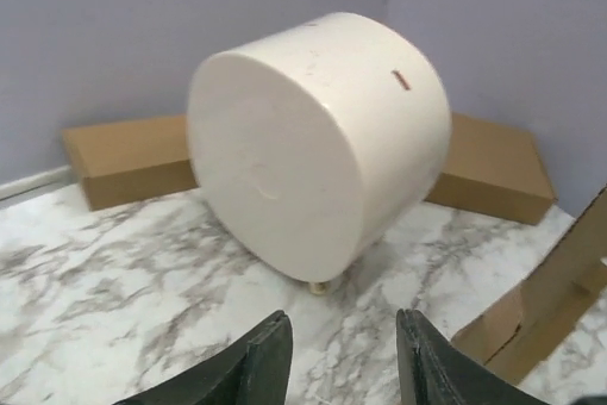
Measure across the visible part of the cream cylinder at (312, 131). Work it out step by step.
Actual size ≈ 28.3 cm
Opposite edges: (218, 217), (409, 43)
Size in the image = √((409 − 218)² + (217 − 43)²) = 258 px
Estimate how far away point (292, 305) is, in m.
0.535
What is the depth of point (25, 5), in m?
0.448
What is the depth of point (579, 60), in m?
0.737
